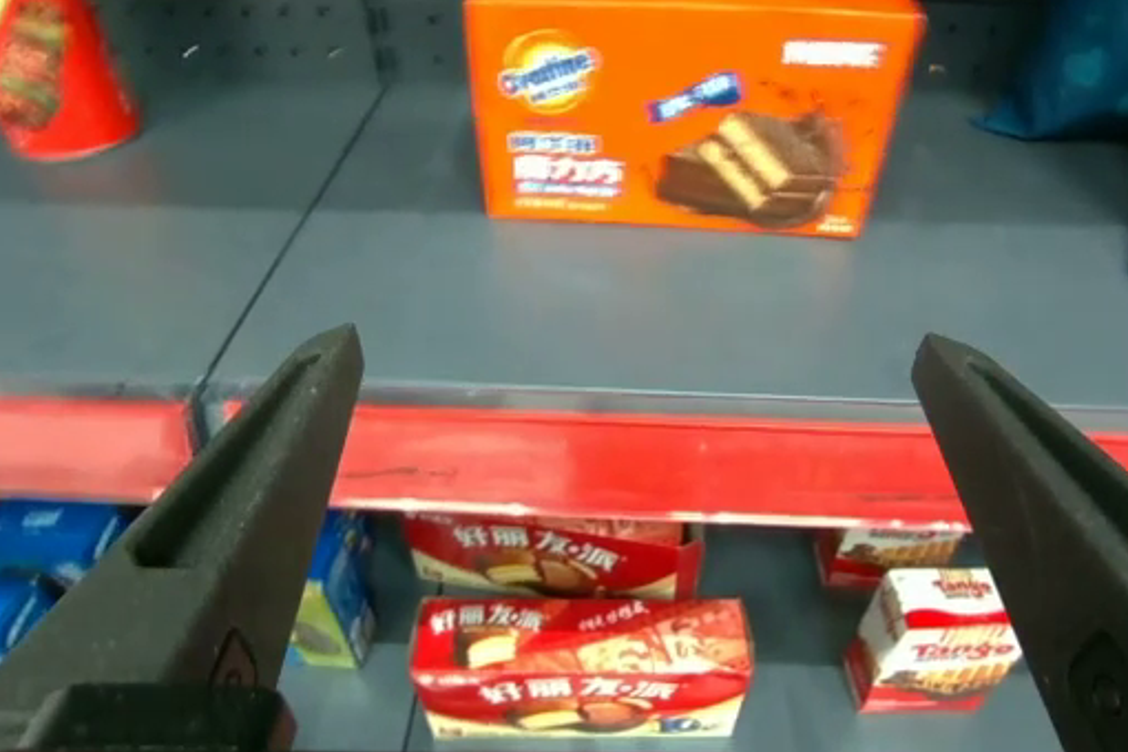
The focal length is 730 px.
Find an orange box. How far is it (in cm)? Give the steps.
Position in the image: (686, 96)
Endpoints: (471, 85), (895, 111)
Apparent size = sqrt((895 - 471)^2 + (111 - 85)^2) = 425 px
True size ≈ 17.3 cm
Distance from the camera = focal length * true size / apparent size = 730 * 17.3 / 425 = 29.7 cm
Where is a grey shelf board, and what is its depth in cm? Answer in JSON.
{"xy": [534, 315], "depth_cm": 29.4}
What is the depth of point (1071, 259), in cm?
31.9
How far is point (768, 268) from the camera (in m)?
0.316
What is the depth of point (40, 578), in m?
0.535
